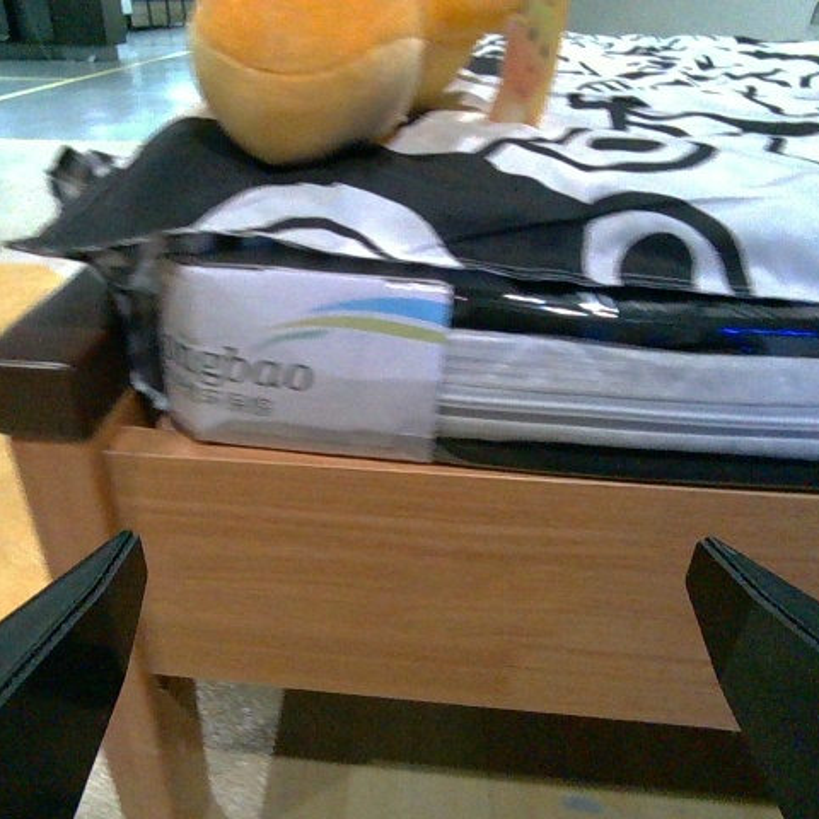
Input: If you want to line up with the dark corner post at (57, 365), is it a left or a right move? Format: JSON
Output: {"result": "left"}
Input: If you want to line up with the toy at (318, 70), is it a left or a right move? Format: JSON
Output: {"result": "left"}
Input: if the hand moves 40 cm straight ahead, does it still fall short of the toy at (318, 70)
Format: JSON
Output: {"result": false}
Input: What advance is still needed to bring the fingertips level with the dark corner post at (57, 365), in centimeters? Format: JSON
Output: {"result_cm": 15.0}
